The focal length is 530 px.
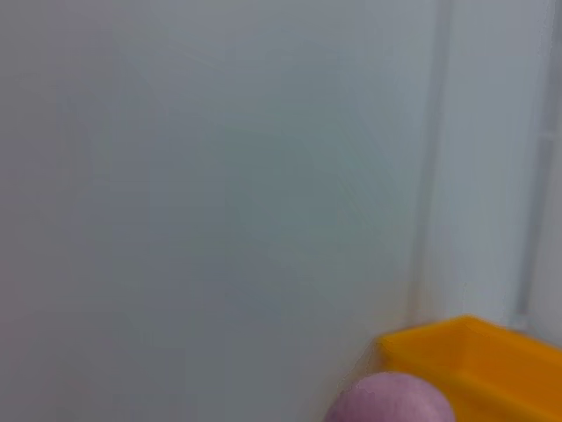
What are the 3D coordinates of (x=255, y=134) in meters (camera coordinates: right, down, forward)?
(-0.013, -0.052, 0.354)

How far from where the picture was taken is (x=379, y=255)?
51.3 cm

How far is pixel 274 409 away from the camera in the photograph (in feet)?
1.350

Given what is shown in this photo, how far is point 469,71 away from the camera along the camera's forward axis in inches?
25.06

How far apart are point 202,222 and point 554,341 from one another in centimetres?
67.0

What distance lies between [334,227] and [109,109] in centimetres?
22.4

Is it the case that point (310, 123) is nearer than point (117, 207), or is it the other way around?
point (117, 207)

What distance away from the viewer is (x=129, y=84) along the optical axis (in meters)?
0.280

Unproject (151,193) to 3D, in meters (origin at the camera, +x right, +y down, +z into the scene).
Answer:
(-0.070, -0.011, 0.301)

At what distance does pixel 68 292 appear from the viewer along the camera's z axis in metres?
0.277

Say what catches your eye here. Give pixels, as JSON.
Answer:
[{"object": "peach", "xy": [391, 402]}]

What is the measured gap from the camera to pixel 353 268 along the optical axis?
47.5cm

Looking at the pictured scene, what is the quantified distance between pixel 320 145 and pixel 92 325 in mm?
214

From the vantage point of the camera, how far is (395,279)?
1.796 feet

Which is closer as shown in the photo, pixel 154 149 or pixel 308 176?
pixel 154 149

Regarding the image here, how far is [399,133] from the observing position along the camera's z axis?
1.703 ft

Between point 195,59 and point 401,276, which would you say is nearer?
point 195,59

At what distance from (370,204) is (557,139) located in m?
0.418
